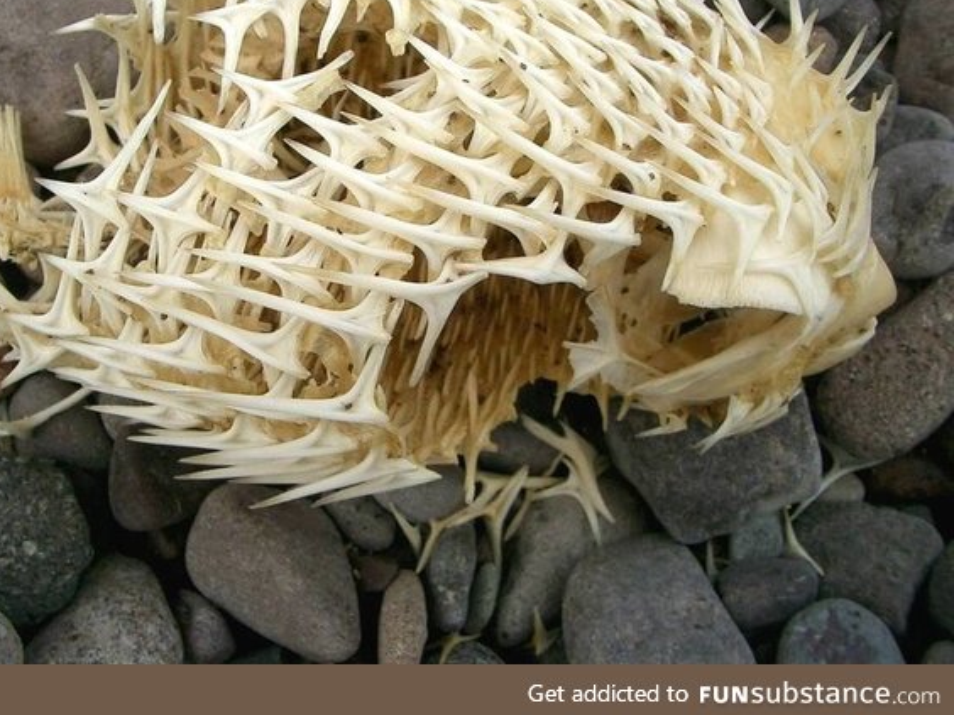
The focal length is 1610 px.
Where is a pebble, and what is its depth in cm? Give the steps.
Pixel: (718, 470)
Endpoints: (623, 475), (821, 465)
Size in the image = √((821 − 623)² + (475 − 465)²) = 198 px
Physical size ≈ 5.6 cm
Depth = focal length × physical size / size in the image = 1610 × 5.6 / 198 = 45.5 cm
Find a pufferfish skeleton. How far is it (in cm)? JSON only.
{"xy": [423, 201], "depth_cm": 37.3}
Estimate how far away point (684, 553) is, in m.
0.459
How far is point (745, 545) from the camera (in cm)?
46.8
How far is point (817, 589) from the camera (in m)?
0.456
